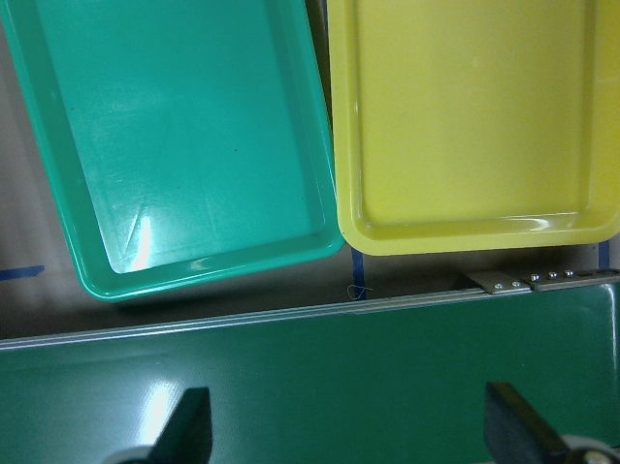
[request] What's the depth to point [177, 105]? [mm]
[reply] 405 mm
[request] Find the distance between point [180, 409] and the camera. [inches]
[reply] 5.0 in
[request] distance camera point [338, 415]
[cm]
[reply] 38.1 cm
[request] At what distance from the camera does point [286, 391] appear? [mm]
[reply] 378 mm
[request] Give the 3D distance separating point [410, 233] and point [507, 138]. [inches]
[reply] 4.9 in
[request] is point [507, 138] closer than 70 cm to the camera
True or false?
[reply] True
